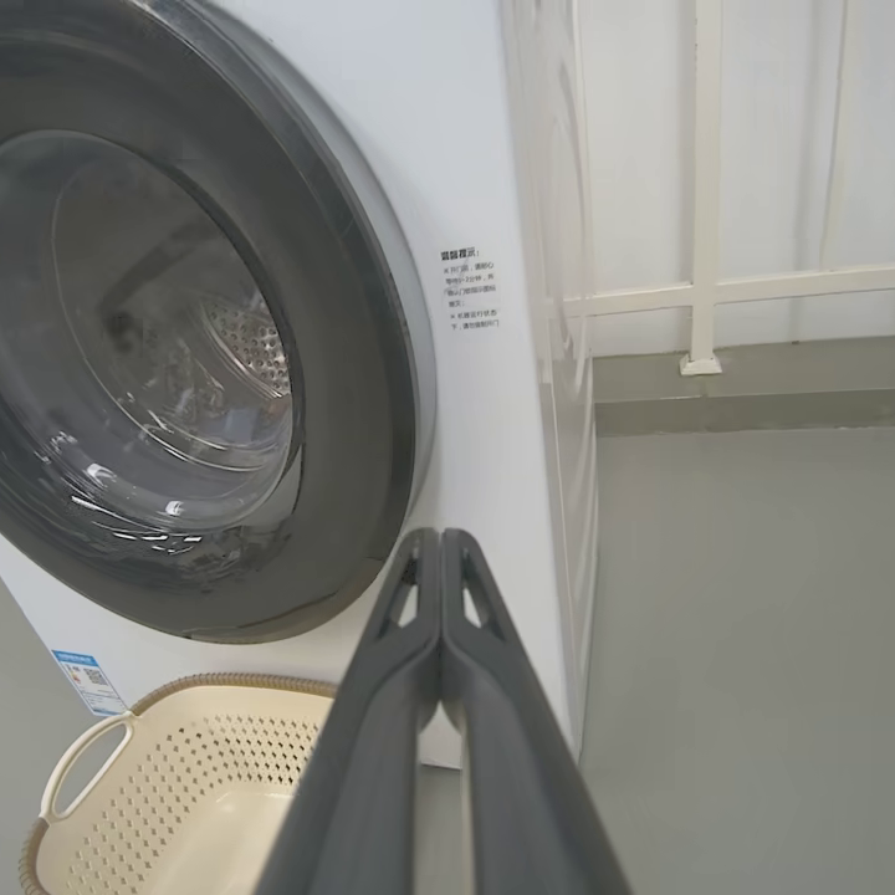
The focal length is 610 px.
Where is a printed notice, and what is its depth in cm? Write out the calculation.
Position in the image: (468, 269)
Endpoints: (466, 246), (475, 330)
Apparent size = √((475 − 466)² + (330 − 246)²) = 84 px
Actual size ≈ 4.6 cm
Distance from the camera = focal length × actual size ÷ apparent size = 610 × 4.6 ÷ 84 = 33.4 cm
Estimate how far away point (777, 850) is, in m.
0.46
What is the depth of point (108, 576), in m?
0.51
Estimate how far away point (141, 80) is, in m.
0.31
